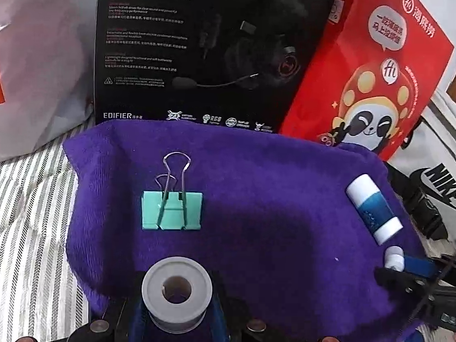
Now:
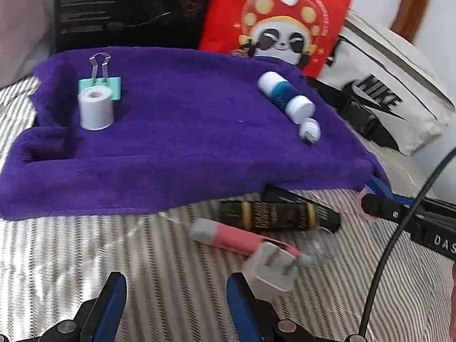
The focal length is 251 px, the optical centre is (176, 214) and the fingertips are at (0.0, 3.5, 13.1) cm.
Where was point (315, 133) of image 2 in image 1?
[400, 267]
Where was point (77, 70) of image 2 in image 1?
[131, 156]
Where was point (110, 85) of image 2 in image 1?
[187, 205]
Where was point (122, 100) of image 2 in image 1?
[201, 228]
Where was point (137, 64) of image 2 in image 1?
[215, 153]
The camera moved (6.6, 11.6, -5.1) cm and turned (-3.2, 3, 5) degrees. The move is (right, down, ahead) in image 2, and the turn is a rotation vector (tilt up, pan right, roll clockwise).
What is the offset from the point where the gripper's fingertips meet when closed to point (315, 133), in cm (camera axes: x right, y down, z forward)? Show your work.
Match in image 1: (400, 267)
Lens distortion: too large to triangulate
Depth ≈ 23.9 cm
Right of the camera ≈ 15.5 cm
Down from the camera ≈ -9.1 cm
From the fingertips = (right, down, depth) − fingertips = (15.5, -9.1, 23.9) − (0.0, 3.5, 13.1) = (15.5, -12.6, 10.8) cm
Between the fingers? no
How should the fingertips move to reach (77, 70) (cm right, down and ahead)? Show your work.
Match in image 1: (131, 156)
Lens distortion: too large to triangulate
Depth ≈ 24.1 cm
Right of the camera ≈ -11.5 cm
Down from the camera ≈ -16.8 cm
From the fingertips = (right, down, depth) − fingertips = (-11.5, -16.8, 24.1) − (0.0, 3.5, 13.1) = (-11.5, -20.3, 11.0) cm
Between the fingers? no
